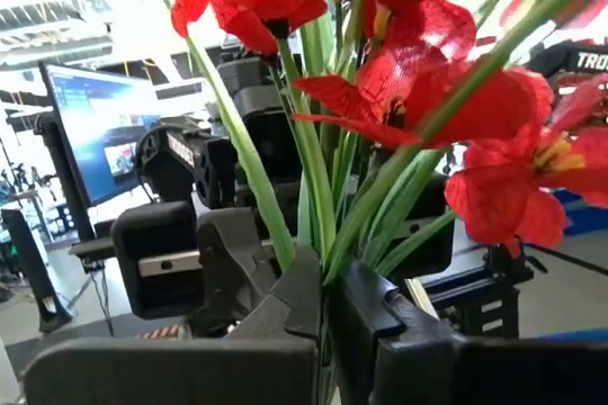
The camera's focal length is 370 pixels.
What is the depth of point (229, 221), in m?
0.18
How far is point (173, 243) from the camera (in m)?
0.20
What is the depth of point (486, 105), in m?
0.09
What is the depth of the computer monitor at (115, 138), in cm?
120.7
